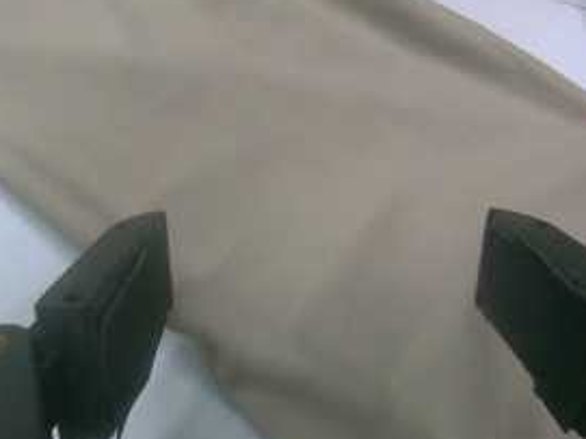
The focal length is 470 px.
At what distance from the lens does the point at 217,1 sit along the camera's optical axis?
17.9cm

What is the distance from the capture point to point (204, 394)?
0.114 meters

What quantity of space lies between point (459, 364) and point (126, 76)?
0.136 m

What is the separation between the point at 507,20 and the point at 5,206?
0.193 metres

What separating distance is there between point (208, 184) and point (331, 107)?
50 mm

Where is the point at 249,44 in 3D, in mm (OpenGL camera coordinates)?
(-16, 64, -169)

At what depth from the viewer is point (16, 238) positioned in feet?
0.421

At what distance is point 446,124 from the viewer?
158 millimetres

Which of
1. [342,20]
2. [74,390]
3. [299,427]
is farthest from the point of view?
[342,20]

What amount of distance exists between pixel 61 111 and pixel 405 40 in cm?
12.4

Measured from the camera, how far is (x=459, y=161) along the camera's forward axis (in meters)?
0.152

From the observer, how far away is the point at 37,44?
0.161m

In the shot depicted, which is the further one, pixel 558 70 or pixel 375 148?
pixel 558 70

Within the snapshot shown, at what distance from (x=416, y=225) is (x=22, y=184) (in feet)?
0.384

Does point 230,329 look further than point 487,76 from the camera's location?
No

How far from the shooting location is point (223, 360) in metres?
0.118

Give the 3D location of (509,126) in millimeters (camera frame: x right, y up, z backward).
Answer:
(73, 32, -160)

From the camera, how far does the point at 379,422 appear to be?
114 millimetres

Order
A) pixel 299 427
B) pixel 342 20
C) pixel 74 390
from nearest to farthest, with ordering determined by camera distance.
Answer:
pixel 74 390 → pixel 299 427 → pixel 342 20

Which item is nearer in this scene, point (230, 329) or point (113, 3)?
point (230, 329)

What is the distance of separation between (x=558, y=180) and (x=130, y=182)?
13.4cm

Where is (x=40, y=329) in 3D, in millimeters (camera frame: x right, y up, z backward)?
(-34, -15, -62)

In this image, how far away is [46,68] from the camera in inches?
6.18
